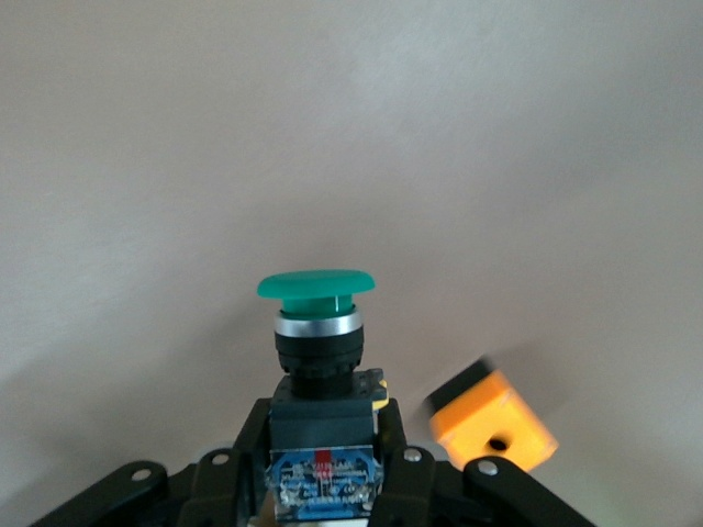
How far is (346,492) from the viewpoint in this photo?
4.88 inches

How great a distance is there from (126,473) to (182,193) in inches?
11.08

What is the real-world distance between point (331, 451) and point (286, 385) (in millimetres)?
27

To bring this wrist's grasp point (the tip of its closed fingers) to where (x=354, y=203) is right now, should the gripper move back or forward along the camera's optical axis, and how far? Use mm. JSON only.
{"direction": "forward", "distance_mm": 192}

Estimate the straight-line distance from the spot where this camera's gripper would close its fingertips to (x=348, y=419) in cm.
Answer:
4.2

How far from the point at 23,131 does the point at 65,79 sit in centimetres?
5.5

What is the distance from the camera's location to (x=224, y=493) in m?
0.099

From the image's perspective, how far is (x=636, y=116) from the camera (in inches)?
13.41

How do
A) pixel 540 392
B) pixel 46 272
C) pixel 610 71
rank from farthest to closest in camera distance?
pixel 540 392, pixel 46 272, pixel 610 71

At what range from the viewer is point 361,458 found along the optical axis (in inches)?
4.91

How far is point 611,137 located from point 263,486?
1.193 feet

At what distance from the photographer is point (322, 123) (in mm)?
338

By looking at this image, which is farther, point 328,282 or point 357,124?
point 357,124

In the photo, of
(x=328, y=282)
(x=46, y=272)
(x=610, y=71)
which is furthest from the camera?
(x=46, y=272)

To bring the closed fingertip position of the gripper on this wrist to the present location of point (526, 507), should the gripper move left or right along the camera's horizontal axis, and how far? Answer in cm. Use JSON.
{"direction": "right", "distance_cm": 4.9}

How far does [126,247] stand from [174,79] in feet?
0.474

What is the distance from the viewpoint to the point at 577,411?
0.415 m

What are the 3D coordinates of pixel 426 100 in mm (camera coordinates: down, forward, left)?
(-130, 334, -57)

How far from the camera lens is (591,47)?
326 mm

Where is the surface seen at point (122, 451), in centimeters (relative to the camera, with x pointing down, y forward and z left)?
(18.4, 41.5, 22.9)

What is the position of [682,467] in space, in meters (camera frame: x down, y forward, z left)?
(0.209, 0.436, -0.339)

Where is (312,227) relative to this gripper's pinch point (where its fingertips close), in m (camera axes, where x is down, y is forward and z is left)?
(-0.091, 0.197, 0.024)

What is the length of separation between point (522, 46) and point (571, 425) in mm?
352

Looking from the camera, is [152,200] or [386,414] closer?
[386,414]

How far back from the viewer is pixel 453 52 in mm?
325

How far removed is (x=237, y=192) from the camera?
0.352 m

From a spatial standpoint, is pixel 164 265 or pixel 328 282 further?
pixel 164 265
